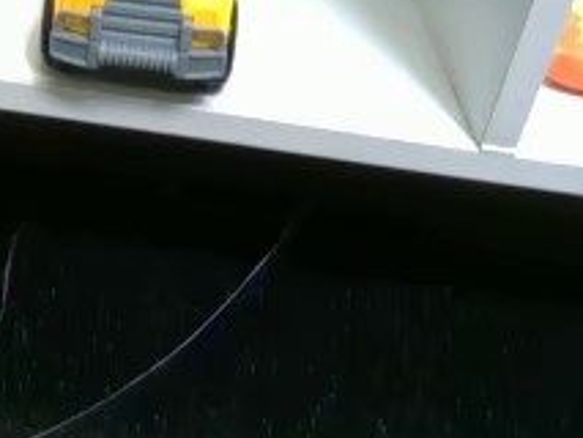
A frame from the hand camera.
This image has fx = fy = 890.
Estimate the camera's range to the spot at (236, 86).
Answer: 31.3 cm or so.
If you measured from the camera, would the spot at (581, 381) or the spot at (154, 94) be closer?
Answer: the spot at (154, 94)
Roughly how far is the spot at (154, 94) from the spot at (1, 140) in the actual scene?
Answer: About 16.0 cm apart.
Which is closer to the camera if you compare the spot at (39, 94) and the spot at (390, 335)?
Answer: The spot at (39, 94) is closest.
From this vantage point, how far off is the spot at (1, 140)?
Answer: The spot at (1, 140) sits about 42.0 cm away.
